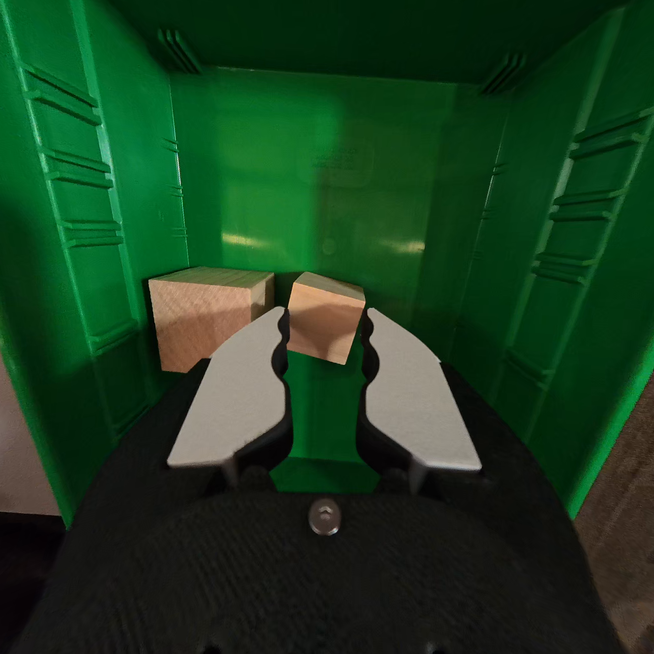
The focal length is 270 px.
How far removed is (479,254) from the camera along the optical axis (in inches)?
6.57

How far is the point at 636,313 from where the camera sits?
0.290 ft

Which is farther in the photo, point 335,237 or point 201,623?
point 335,237

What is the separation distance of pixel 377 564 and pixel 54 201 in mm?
146

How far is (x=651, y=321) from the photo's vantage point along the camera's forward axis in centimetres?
8.4

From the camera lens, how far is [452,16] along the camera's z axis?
10.4cm

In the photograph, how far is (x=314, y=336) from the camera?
0.479ft

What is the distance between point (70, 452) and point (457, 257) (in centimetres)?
22.1

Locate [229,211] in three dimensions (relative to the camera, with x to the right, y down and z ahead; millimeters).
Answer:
(-60, -71, 167)

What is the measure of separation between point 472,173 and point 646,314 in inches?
4.40

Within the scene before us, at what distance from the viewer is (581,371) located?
0.105 m

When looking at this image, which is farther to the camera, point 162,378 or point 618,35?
point 162,378

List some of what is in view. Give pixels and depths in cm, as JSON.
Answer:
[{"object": "larger wooden block", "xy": [201, 315], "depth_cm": 13.7}, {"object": "green plastic bin", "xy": [318, 184], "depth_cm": 16.1}, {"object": "small wooden cube", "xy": [324, 329], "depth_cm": 14.4}]

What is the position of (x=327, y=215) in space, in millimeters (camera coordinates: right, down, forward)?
(0, -68, 167)

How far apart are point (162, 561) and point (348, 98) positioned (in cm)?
19.4

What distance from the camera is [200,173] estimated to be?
0.161 meters

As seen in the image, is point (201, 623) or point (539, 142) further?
point (539, 142)

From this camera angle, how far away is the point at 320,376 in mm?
205
